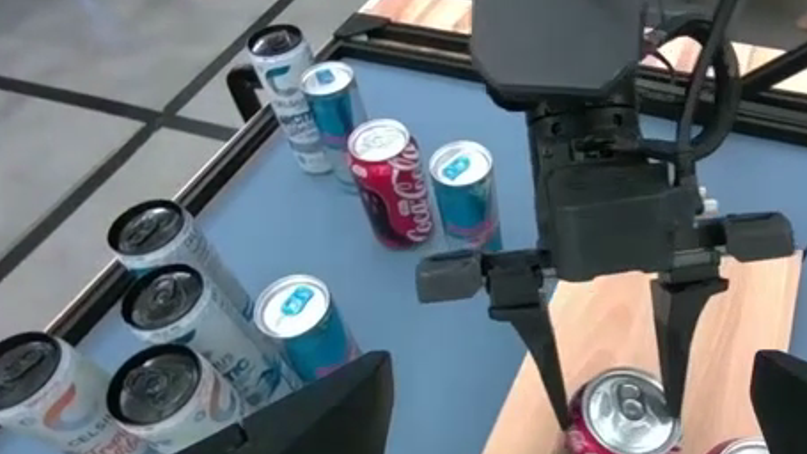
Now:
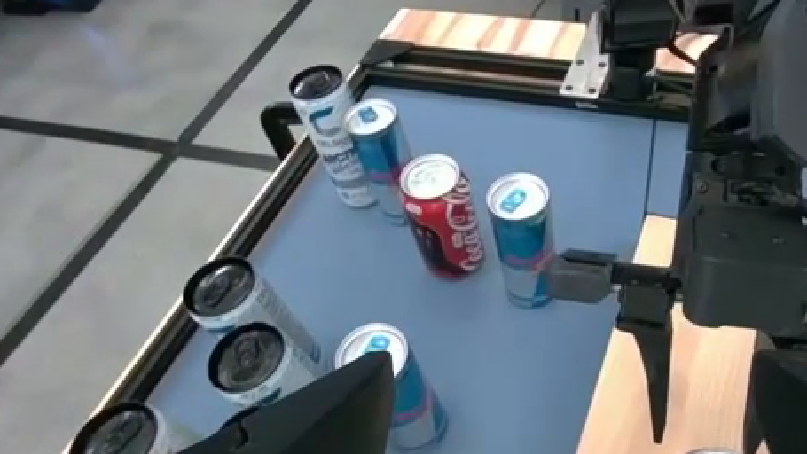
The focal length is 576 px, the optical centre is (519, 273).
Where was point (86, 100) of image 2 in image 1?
[72, 63]
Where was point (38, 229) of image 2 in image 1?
[10, 188]
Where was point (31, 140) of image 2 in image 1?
[10, 99]
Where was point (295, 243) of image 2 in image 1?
[247, 204]
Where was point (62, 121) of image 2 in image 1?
[46, 82]
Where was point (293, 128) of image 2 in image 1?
[259, 92]
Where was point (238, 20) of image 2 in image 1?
out of view
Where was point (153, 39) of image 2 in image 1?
[147, 9]
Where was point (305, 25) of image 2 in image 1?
[302, 7]
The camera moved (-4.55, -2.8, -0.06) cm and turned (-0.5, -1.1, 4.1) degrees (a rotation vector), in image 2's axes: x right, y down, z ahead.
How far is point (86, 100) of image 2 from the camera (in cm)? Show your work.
Same point in image 1: (72, 63)
Lens distortion: small
Corrected for the turn = (72, 63) rotated by (0.5, 1.1, -4.1) degrees = (74, 92)
Disparity in x = 74 − 86 = -12 px
Pixels from centre = 74 − 519 = -445 px
Depth = (focal length × move right − pixels from centre × move ahead) ÷ disparity = (576 × (-4.55) − (-445) × (-0.06)) ÷ (-12) = (-2620.8 − 26.7) ÷ (-12) = -2647.5 ÷ (-12) = 220.6 cm
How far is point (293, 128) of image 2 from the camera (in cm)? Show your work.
Same point in image 1: (259, 92)
Lens distortion: small
Corrected for the turn = (259, 92) rotated by (0.5, 1.1, -4.1) degrees = (259, 107)
Disparity in x = 259 − 293 = -34 px
Pixels from centre = 259 − 519 = -260 px
Depth = (focal length × move right − pixels from centre × move ahead) ÷ disparity = (576 × (-4.55) − (-260) × (-0.06)) ÷ (-34) = (-2620.8 − 15.6) ÷ (-34) = -2636.4 ÷ (-34) = 77.5 cm
